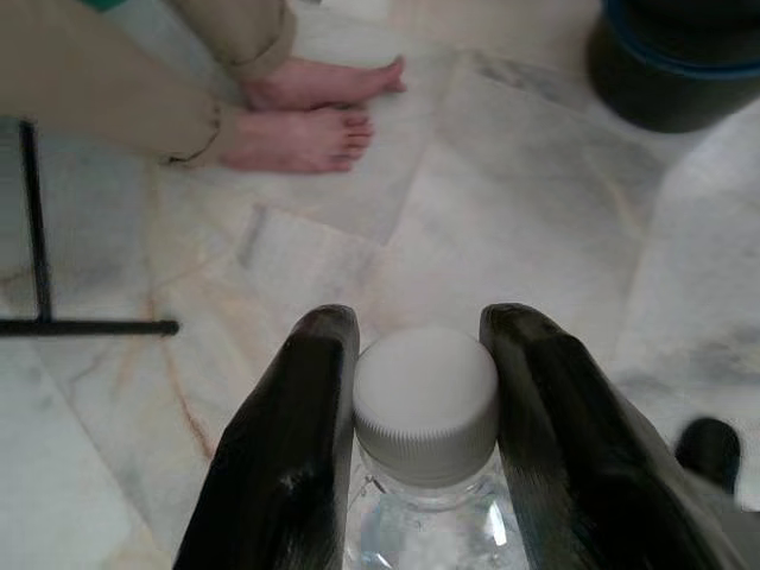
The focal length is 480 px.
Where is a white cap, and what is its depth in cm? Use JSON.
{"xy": [425, 385], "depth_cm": 8.6}
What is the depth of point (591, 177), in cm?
66.2
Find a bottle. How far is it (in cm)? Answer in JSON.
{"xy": [401, 420], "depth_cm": 8.1}
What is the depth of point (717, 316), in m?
0.610
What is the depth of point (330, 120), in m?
0.681
